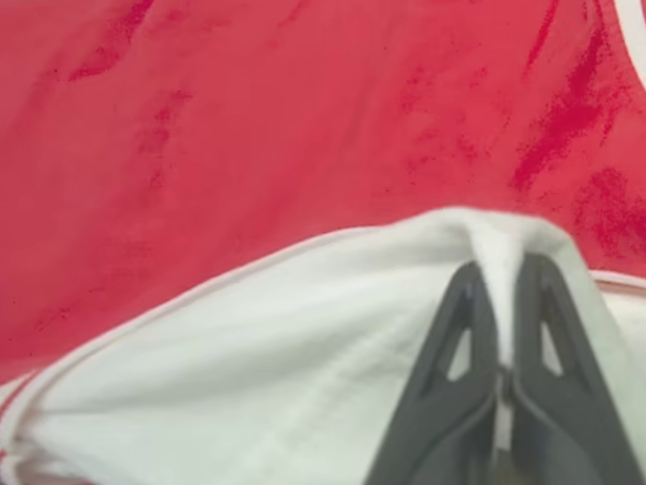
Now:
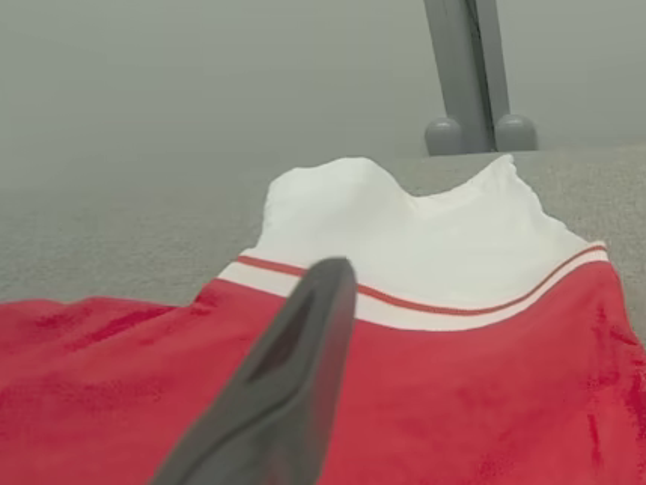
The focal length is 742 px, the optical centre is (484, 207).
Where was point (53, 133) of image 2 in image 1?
out of view
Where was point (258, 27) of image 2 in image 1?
out of view
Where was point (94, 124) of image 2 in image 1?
out of view
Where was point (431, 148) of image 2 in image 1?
out of view
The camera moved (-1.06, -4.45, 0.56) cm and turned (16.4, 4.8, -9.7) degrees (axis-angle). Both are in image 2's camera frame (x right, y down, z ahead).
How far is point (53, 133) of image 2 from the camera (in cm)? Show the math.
Match in image 1: out of view, so can't triangulate
Estimated depth ~ 81.8 cm
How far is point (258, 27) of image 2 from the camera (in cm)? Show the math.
Match in image 1: out of view, so can't triangulate
Estimated depth ~ 72.3 cm
